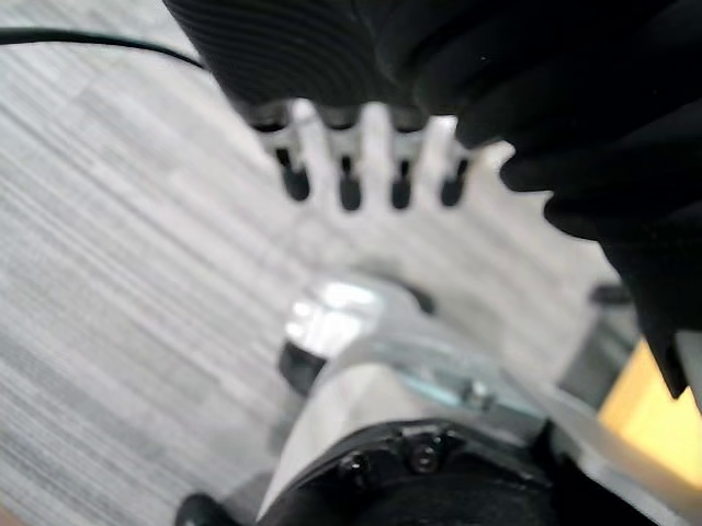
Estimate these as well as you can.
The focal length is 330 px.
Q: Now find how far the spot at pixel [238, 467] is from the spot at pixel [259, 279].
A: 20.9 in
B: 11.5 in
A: B
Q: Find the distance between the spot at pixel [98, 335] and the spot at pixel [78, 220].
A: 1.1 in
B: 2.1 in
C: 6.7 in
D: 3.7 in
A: C
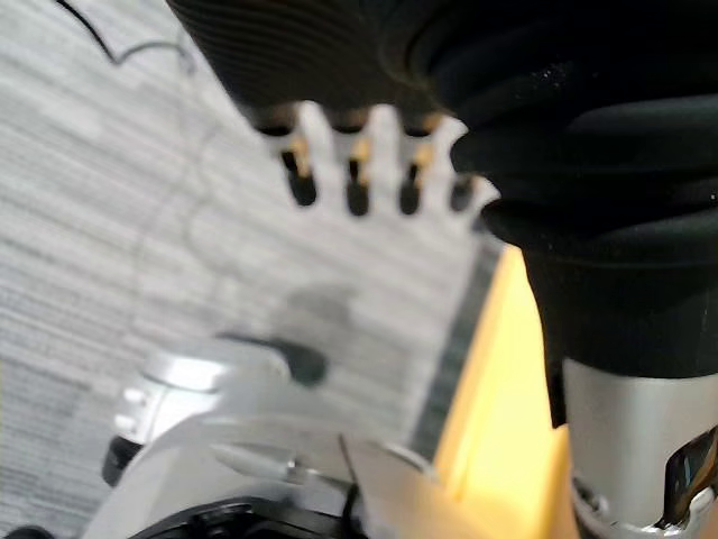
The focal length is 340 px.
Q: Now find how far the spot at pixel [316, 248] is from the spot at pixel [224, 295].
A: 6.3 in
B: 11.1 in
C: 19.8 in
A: A
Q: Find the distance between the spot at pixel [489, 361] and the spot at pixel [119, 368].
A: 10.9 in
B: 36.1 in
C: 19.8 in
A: C
